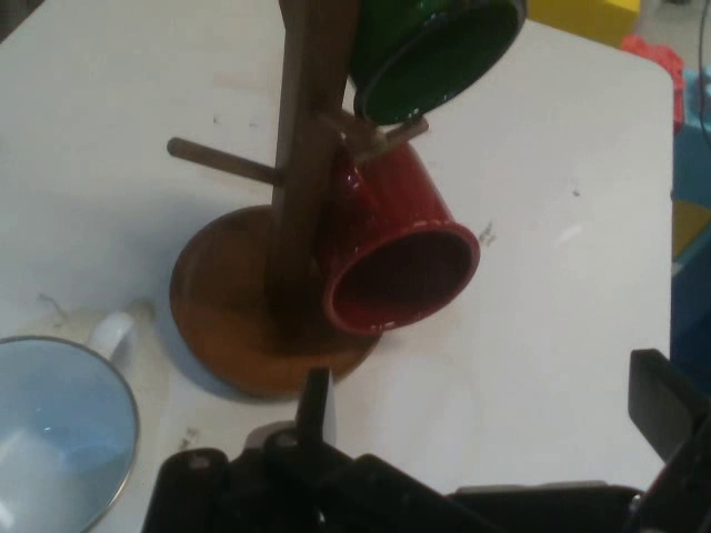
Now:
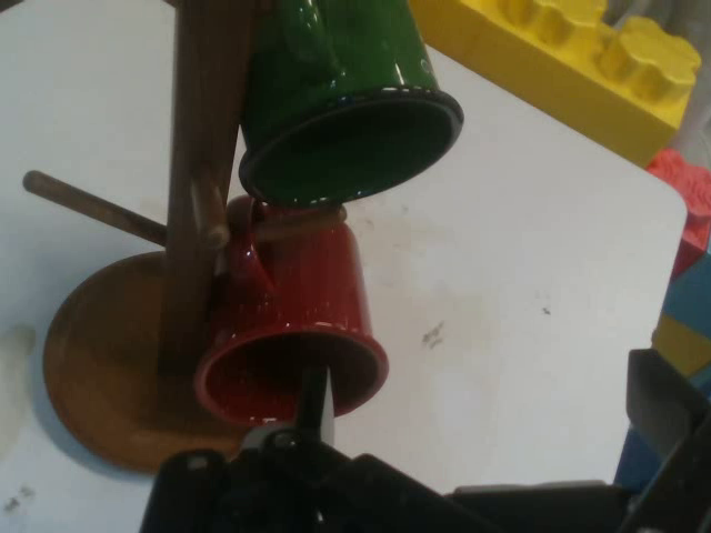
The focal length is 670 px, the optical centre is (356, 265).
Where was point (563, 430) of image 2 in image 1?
[619, 289]
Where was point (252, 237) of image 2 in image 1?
[355, 161]
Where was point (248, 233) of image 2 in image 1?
[351, 159]
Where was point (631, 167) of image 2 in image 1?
[615, 51]
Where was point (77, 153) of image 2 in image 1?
[130, 142]
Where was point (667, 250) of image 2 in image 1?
[665, 119]
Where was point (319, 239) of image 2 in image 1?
[393, 159]
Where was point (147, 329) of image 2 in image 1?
[250, 277]
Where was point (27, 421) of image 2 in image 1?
[172, 376]
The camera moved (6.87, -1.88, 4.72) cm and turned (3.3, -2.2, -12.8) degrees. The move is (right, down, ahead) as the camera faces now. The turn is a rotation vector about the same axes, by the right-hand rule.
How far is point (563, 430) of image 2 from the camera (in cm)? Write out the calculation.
In image 1: (619, 289)
Lens distortion: small
With the camera's turn undone = (619, 289) rotated by (-3.3, 2.2, 12.8) degrees = (634, 390)
Disparity in x = 634 - 563 = 71 px
Pixels from centre = 634 - 356 = 278 px
Depth = (focal length * move right - pixels from centre * move ahead) / disparity = (670 * 6.87 - 278 * 4.72) / 71 = (4602.9 - 1312.16) / 71 = 3290.74 / 71 = 46.3 cm
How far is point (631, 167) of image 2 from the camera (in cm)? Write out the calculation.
In image 1: (615, 51)
Lens distortion: small
With the camera's turn undone = (615, 51) rotated by (-3.3, 2.2, 12.8) degrees = (678, 155)
Disparity in x = 678 - 631 = 47 px
Pixels from centre = 678 - 356 = 322 px
Depth = (focal length * move right - pixels from centre * move ahead) / disparity = (670 * 6.87 - 322 * 4.72) / 47 = (4602.9 - 1519.84) / 47 = 3083.06 / 47 = 65.6 cm
